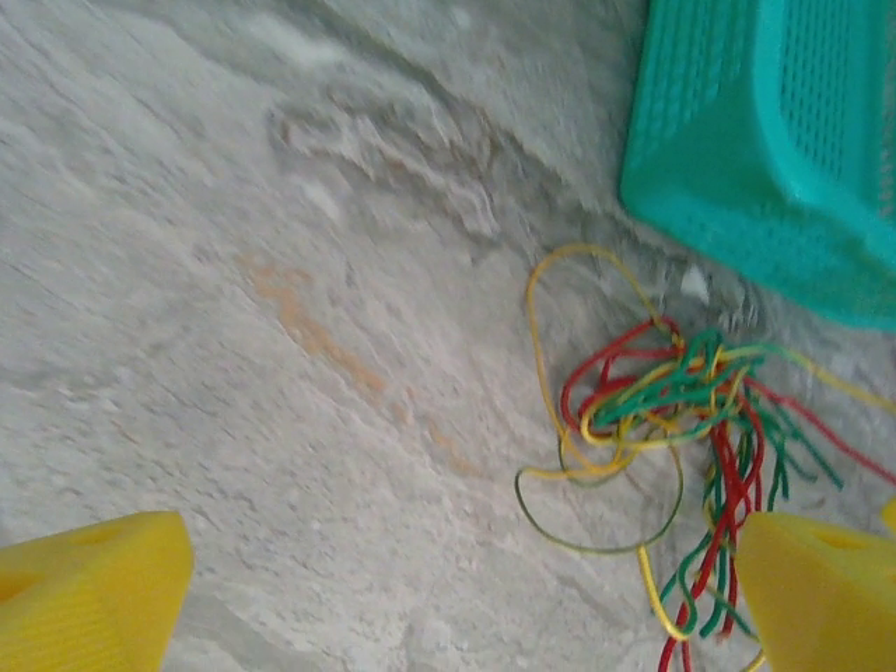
### how far left or right do the fingers have to go to be in line with the teal basket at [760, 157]
Measure in millimetres.
Right: 94 mm.

### From the wrist camera's point of view, how high or low is the teal basket relative to the gripper's aim (millimetres)?
Up: 49 mm.

